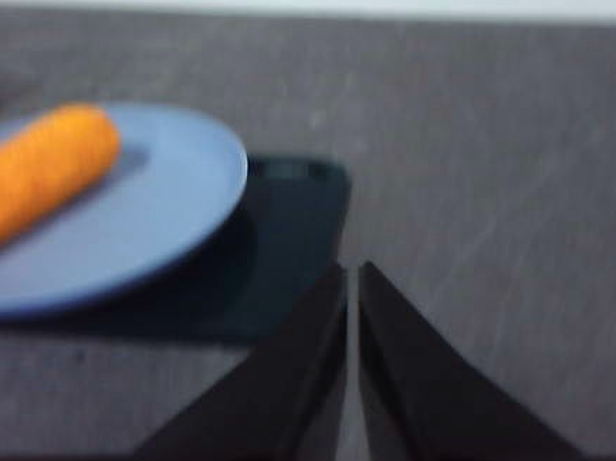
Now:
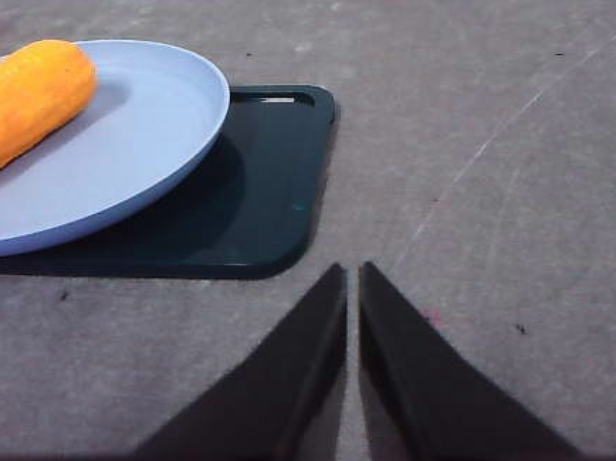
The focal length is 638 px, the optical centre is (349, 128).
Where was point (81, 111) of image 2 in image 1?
[104, 176]
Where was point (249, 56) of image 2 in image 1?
[265, 125]
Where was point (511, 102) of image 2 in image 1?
[518, 183]
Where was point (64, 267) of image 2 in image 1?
[81, 329]
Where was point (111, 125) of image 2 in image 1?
[131, 189]
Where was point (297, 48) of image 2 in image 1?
[312, 121]
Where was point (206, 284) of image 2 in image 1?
[219, 353]
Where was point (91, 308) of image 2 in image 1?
[106, 372]
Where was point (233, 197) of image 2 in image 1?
[247, 266]
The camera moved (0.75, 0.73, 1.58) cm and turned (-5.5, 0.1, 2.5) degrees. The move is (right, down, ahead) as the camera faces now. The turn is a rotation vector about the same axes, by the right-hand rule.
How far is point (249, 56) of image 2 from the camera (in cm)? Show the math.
Same point in image 1: (265, 125)
Lens distortion: small
Corrected for the turn = (265, 125) rotated by (5.5, -0.1, -2.5) degrees = (262, 67)
Shift in x = 262 − 249 = 13 px
Pixels from centre = 262 − 349 = -87 px
Depth = (focal length × move right − pixels from centre × move ahead) ÷ shift = (638 × 0.75 − (-87) × 1.58) ÷ 13 = (478.5 − (-137.46)) ÷ 13 = 615.96 ÷ 13 = 47.4 cm
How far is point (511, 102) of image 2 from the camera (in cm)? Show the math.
Same point in image 1: (518, 183)
Lens distortion: small
Corrected for the turn = (518, 183) rotated by (5.5, -0.1, -2.5) degrees = (517, 114)
Shift in y = 114 − 102 = 12 px
Pixels from centre = 114 − 128 = -14 px
Depth = (focal length × move down − pixels from centre × move ahead) ÷ shift = (638 × 0.73 − (-14) × 1.58) ÷ 12 = (465.74 − (-22.12)) ÷ 12 = 487.86 ÷ 12 = 40.7 cm
